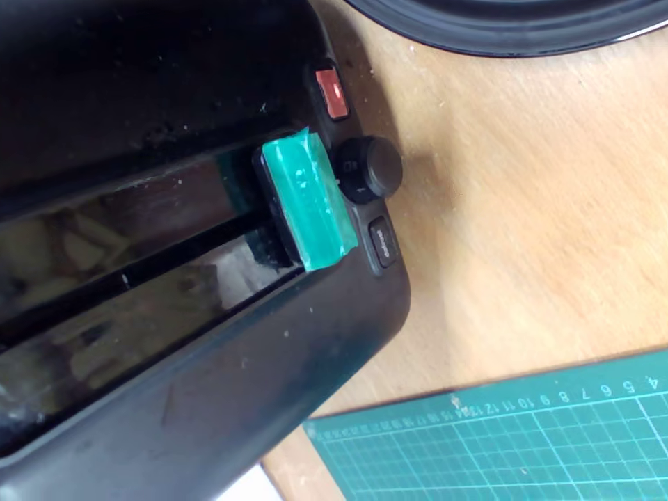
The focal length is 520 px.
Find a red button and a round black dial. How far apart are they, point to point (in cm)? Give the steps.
Red button: at (333, 92), depth ≈ 28.3 cm
Round black dial: at (370, 169), depth ≈ 27.5 cm
Gap across the image ≈ 4.7 cm
Depth gap = 28.3 - 27.5 = 0.8 cm
Straight-line distance = sqrt(gap across the image^2 + depth gap^2) = sqrt(4.7^2 + 0.8^2) = 4.8 cm
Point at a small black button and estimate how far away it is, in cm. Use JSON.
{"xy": [385, 243], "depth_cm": 31.3}
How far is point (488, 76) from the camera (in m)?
0.283
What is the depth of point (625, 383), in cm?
31.2
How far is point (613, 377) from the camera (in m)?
0.315
